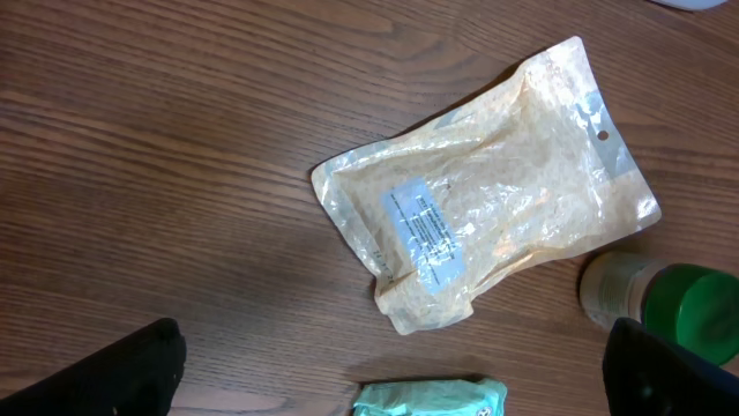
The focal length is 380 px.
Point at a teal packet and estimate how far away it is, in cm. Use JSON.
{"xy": [455, 398], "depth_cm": 27.6}
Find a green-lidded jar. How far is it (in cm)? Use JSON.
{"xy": [678, 296], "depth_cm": 24.6}
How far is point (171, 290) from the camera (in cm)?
25.0
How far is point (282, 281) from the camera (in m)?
0.265
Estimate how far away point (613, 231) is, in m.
0.288
